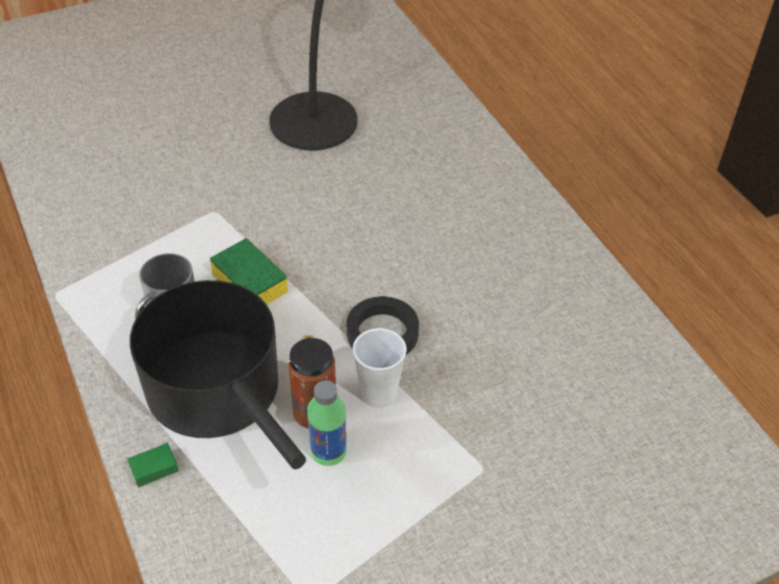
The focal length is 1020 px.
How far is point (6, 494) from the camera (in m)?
2.24
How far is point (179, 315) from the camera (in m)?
1.50
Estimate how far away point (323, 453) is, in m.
1.38
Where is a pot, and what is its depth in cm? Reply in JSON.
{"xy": [208, 355], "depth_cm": 152.1}
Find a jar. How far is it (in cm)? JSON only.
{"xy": [307, 373], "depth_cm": 134.2}
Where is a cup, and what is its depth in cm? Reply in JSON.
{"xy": [379, 355], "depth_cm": 146.3}
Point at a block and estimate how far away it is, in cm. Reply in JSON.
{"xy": [152, 465], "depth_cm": 137.2}
